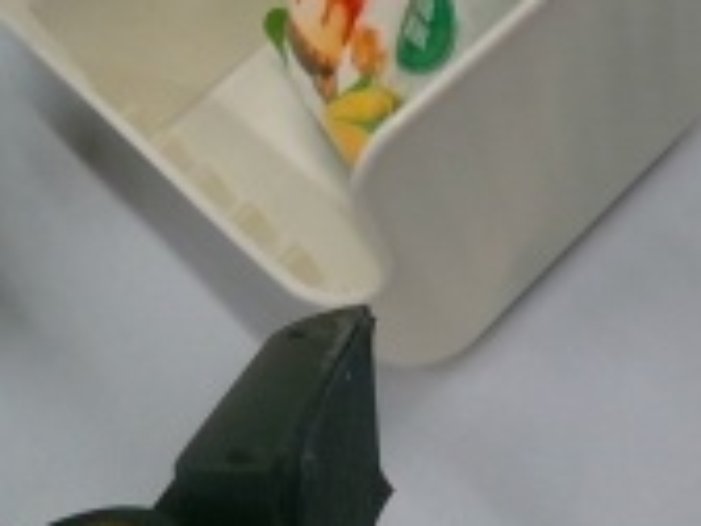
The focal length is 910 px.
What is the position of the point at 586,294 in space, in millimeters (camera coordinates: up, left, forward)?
(-8, -65, 243)

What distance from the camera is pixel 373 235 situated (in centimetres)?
18.9

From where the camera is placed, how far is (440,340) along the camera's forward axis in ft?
0.767

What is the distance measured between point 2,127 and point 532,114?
268mm

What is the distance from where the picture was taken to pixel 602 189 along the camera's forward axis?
239 millimetres

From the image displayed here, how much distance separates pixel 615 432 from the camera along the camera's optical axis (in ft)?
0.711

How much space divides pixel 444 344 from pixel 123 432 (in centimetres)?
10.7

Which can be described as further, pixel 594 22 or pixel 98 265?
pixel 98 265

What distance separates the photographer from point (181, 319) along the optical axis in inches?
11.88

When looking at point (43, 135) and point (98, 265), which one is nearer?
point (98, 265)

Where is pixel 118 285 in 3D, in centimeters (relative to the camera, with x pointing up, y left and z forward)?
(-0.8, 7.3, 32.2)

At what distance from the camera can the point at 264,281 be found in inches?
11.65

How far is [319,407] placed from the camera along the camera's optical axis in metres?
0.082

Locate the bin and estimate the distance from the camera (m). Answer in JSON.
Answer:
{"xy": [544, 114], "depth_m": 0.199}

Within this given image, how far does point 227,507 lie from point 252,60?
0.293m

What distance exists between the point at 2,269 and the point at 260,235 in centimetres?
11.9

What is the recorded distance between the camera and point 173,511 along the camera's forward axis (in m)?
0.074

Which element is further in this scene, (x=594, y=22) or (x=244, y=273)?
(x=244, y=273)
